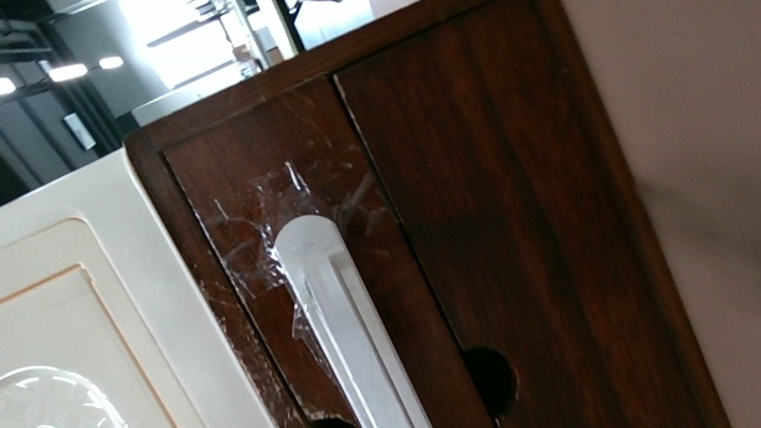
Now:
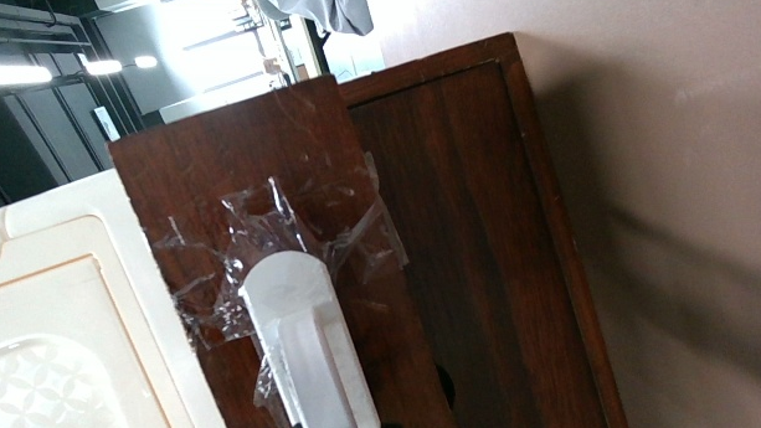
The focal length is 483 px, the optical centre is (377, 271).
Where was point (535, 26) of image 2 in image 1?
out of view
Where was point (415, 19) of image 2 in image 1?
out of view
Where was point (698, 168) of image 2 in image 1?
out of view
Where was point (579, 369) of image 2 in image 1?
[651, 335]
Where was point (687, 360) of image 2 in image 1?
out of view
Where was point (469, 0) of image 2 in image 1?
out of view
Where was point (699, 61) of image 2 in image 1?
out of view
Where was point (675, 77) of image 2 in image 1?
out of view
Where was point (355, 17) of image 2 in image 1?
out of view
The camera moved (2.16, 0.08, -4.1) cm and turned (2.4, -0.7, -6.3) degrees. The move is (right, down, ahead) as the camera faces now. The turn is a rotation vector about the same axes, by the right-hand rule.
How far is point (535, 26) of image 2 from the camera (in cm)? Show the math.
In image 1: out of view, so can't triangulate
Depth by eye ≈ 24.1 cm
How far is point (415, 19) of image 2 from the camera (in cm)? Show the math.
In image 1: out of view, so can't triangulate
Depth by eye ≈ 40.9 cm
